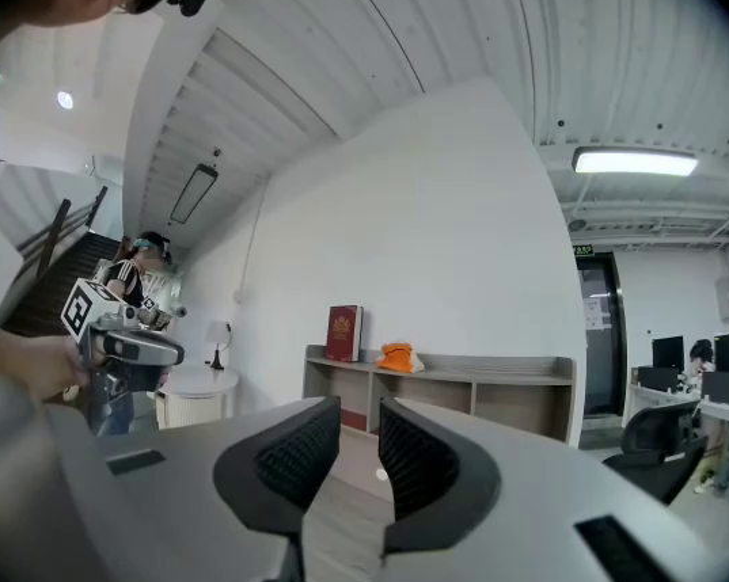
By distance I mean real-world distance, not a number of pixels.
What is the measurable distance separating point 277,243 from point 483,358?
1.406 m

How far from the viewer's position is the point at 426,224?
801 mm

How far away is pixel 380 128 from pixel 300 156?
83.1 cm

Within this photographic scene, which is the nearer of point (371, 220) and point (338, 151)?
point (371, 220)

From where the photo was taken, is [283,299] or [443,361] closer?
[443,361]

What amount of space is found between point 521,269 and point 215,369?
1.860m

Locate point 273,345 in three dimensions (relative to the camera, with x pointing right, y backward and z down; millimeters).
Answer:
(-548, -1143, 323)

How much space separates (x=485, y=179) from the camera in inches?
27.83

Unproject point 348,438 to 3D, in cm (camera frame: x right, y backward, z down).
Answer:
(-6.8, -73.9, 62.2)

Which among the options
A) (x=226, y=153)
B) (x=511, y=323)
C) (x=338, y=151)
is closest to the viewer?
(x=511, y=323)

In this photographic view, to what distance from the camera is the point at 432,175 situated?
0.844 metres

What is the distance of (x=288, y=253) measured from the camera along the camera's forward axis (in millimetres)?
1279

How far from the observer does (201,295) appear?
221.1cm

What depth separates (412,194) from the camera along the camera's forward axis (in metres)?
0.876

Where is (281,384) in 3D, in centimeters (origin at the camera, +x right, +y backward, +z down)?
(-46.3, -102.7, 52.0)

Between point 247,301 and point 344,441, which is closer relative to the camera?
point 344,441

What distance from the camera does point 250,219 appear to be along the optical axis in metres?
1.823

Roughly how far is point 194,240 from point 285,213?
3.038 meters

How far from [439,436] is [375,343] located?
0.746 meters

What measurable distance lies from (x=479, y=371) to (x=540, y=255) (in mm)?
427

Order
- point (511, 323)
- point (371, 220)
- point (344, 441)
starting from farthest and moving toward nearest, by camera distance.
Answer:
point (371, 220)
point (344, 441)
point (511, 323)

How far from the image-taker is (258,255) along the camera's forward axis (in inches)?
59.44

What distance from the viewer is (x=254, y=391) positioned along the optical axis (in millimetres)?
1151
